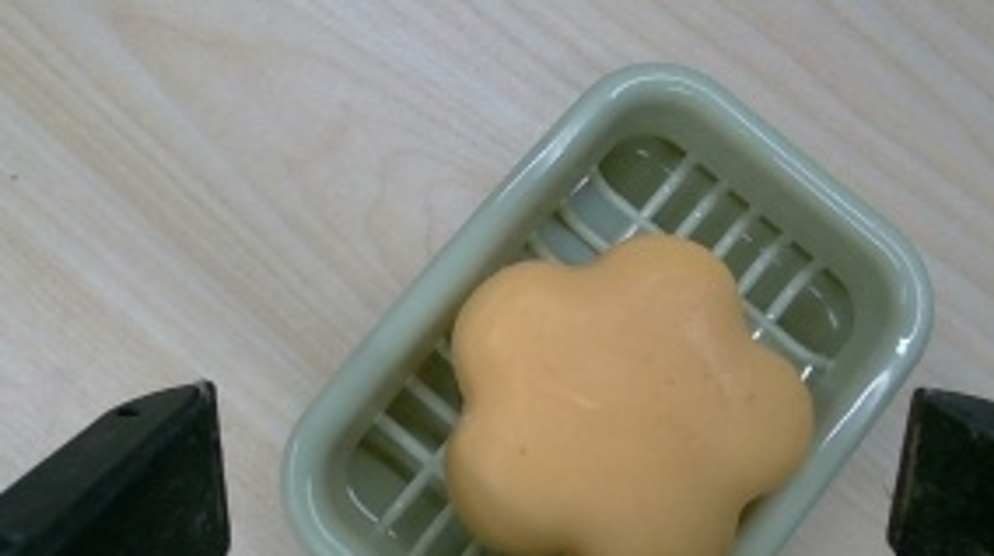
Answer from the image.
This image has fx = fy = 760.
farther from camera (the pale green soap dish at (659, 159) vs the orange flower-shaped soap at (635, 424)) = pale green soap dish
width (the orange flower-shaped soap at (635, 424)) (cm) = 5.8
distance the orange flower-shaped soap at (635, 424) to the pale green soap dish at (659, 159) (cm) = 7.0
